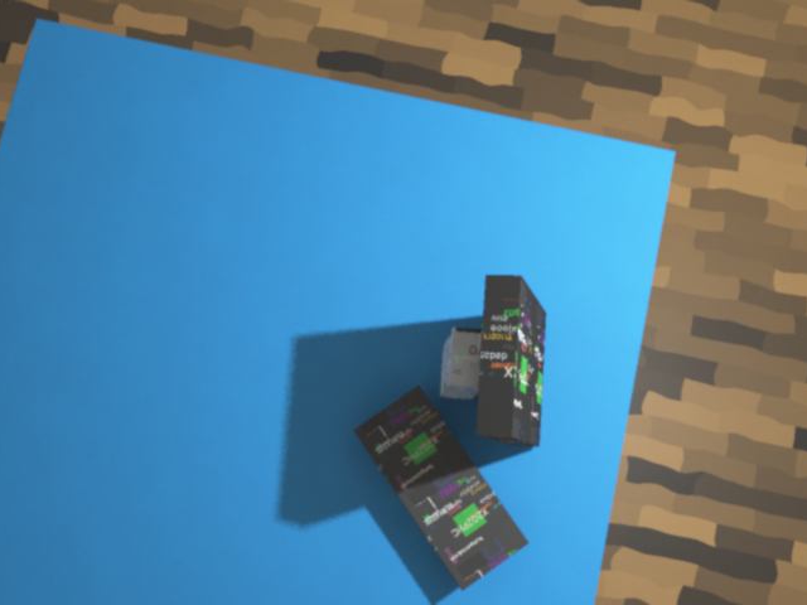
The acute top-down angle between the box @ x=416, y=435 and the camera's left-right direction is 55 deg.
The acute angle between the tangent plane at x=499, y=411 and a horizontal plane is 16 deg.
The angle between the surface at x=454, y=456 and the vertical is 90 deg.
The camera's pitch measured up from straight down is 10 deg.
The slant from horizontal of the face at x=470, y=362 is 0 deg.
